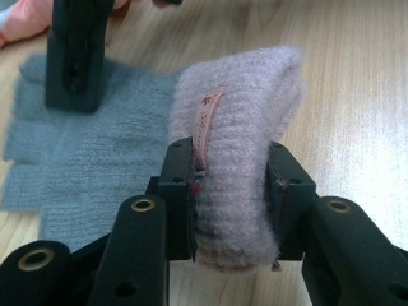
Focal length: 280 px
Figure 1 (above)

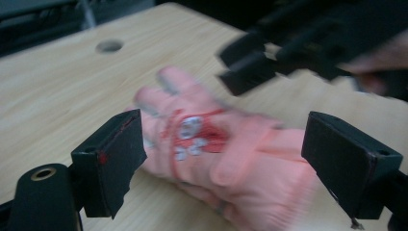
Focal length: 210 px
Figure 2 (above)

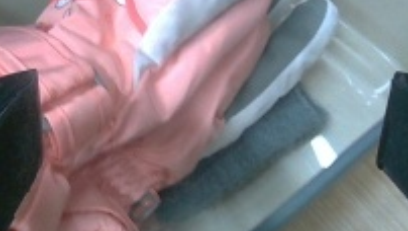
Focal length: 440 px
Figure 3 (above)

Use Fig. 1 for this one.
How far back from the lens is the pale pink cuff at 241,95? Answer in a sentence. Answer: Along the camera's viewing axis, the pale pink cuff at 241,95 is 9.5 cm out.
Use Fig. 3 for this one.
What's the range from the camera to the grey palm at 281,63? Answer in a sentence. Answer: The distance between the camera and the grey palm at 281,63 comes out to 21.7 cm.
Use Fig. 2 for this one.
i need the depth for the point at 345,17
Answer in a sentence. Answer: Along the camera's viewing axis, the point at 345,17 is 11.1 cm out.
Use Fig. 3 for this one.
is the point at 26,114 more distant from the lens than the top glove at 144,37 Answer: Nope
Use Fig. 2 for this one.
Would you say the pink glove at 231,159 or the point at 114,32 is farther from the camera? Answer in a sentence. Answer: Between the pink glove at 231,159 and the point at 114,32, the one lying at greater depth is the point at 114,32.
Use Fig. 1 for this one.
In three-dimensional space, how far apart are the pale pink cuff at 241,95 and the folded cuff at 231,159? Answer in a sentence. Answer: The straight-line distance between the pale pink cuff at 241,95 and the folded cuff at 231,159 is 2.3 cm.
